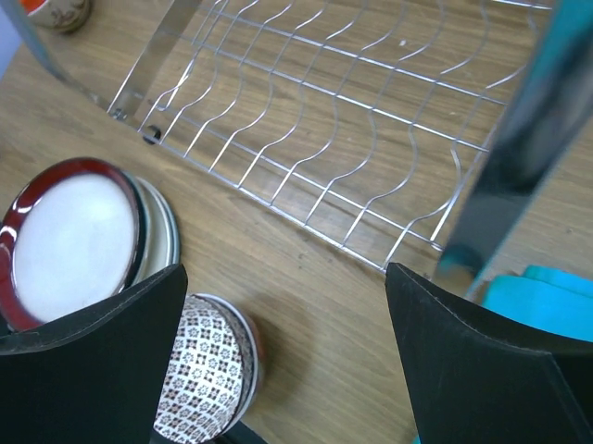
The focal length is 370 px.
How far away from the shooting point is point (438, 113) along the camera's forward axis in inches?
13.41

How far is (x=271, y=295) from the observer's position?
358mm

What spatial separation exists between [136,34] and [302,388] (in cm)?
51.6

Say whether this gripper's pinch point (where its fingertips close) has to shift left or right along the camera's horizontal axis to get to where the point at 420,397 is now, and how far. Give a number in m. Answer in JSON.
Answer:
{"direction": "right", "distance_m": 0.042}

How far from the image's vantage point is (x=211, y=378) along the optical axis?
0.880 ft

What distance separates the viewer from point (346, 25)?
0.40 m

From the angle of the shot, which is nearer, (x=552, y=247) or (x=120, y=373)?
(x=120, y=373)

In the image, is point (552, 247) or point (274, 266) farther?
point (274, 266)

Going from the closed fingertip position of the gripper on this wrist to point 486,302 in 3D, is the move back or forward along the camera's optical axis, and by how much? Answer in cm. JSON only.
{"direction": "forward", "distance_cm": 10.8}

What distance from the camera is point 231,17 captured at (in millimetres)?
456

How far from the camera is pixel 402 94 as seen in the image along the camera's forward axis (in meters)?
0.36

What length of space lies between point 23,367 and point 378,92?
0.37m

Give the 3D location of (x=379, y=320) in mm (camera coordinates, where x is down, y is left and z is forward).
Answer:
(85, -71, 319)

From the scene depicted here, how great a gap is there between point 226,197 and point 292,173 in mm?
79

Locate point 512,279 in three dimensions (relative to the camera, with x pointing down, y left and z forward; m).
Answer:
(0.039, -0.149, 0.251)

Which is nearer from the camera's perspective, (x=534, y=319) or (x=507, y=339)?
(x=507, y=339)

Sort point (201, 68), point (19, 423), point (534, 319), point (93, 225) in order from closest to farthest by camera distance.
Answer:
point (19, 423), point (534, 319), point (93, 225), point (201, 68)

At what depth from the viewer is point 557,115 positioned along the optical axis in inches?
3.72

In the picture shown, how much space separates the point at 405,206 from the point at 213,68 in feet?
0.96

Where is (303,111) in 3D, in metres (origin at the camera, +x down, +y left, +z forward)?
(-0.121, -0.005, 0.391)

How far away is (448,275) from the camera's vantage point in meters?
0.18

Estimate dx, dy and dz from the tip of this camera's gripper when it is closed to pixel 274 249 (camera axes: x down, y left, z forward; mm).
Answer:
(6, 18, 219)

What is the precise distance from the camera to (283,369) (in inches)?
13.32

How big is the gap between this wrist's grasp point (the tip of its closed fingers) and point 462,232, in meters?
0.08

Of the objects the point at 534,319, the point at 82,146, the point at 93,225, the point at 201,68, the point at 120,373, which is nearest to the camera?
the point at 120,373

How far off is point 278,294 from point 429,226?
15.5cm

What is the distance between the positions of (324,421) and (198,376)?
122 mm
